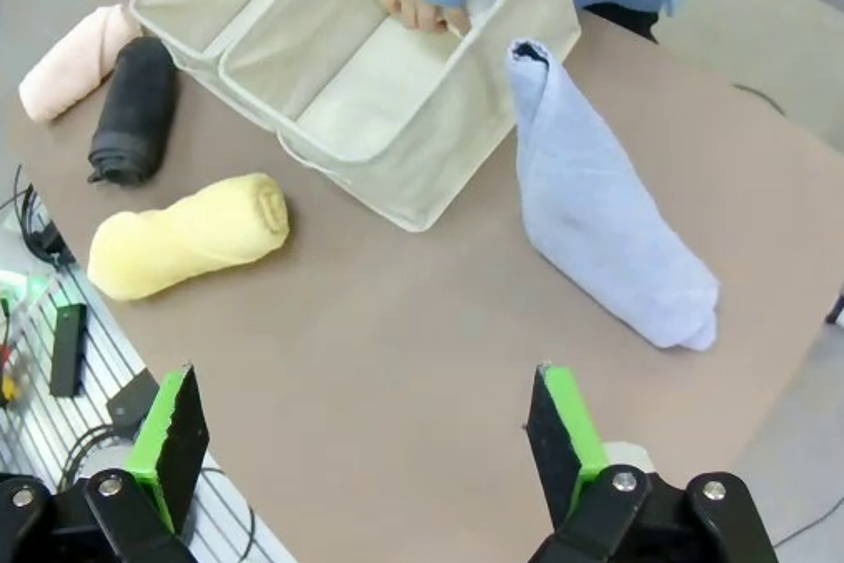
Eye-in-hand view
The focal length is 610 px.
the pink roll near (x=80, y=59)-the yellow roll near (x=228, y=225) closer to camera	The yellow roll
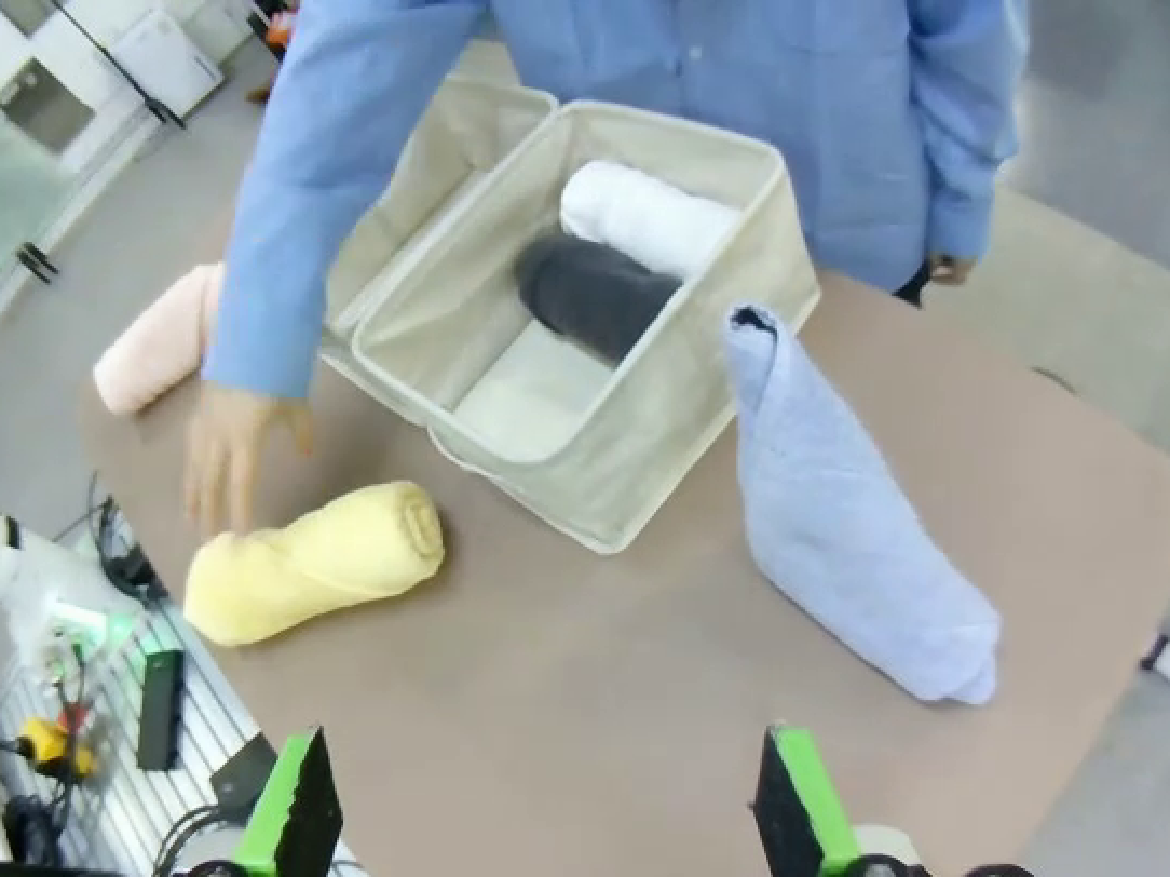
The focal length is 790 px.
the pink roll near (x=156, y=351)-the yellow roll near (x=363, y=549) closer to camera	The yellow roll
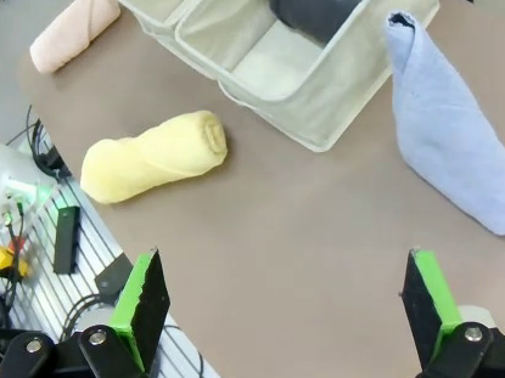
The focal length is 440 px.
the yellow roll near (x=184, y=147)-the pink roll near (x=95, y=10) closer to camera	The yellow roll
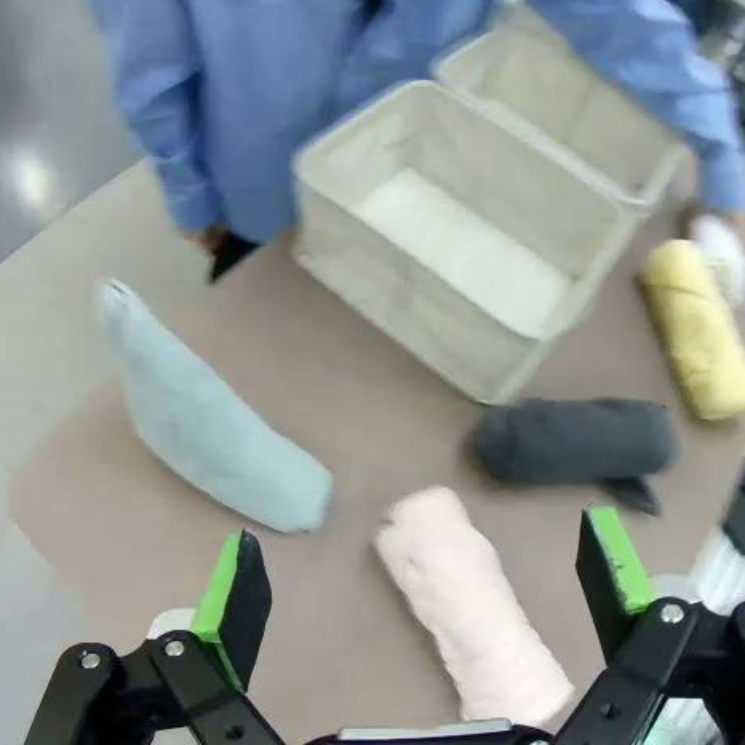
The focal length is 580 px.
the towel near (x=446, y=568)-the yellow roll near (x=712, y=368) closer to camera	The towel
